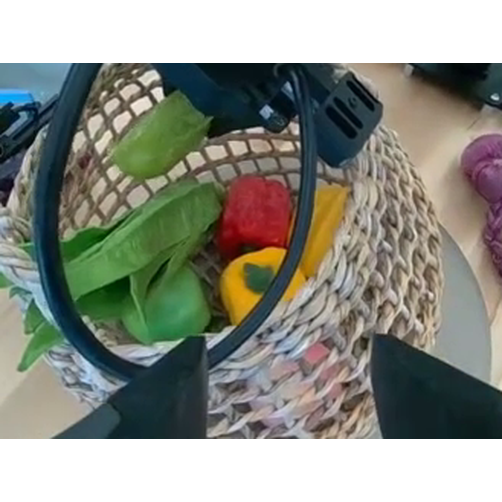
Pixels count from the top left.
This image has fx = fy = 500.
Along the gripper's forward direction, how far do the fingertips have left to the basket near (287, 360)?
136 millimeters
